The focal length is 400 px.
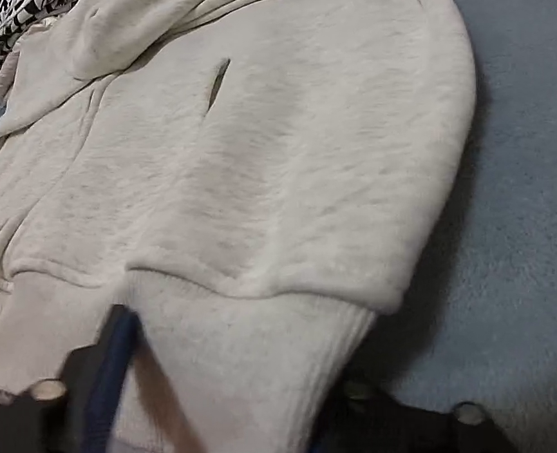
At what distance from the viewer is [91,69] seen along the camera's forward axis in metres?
0.312

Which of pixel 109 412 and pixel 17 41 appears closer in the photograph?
pixel 109 412

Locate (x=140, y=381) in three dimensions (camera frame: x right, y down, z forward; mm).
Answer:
(-43, 51, 114)

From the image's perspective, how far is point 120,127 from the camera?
24.1cm

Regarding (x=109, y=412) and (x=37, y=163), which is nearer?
(x=109, y=412)

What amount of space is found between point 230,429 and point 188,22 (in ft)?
1.010

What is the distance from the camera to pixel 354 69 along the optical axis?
0.529 ft

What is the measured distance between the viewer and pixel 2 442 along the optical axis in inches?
2.10

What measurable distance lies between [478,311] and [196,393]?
0.087m

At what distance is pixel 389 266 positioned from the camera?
0.096 meters

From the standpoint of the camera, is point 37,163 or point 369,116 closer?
point 369,116

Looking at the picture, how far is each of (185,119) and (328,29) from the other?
9.5cm

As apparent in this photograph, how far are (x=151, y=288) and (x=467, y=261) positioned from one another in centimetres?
10.1

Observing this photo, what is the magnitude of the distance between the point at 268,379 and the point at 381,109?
0.098m

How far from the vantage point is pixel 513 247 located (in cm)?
11.2

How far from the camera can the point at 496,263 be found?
11.3 cm

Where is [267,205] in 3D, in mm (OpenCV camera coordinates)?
(-4, -7, 137)

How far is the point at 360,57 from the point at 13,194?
28.7 centimetres

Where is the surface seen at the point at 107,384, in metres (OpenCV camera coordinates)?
(-0.039, 0.038, 0.082)

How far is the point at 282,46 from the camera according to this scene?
202mm

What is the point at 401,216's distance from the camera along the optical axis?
0.103 meters

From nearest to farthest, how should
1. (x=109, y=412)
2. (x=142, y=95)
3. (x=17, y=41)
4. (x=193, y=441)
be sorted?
(x=109, y=412)
(x=193, y=441)
(x=142, y=95)
(x=17, y=41)

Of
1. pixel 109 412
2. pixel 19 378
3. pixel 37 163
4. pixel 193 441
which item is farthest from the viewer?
pixel 37 163
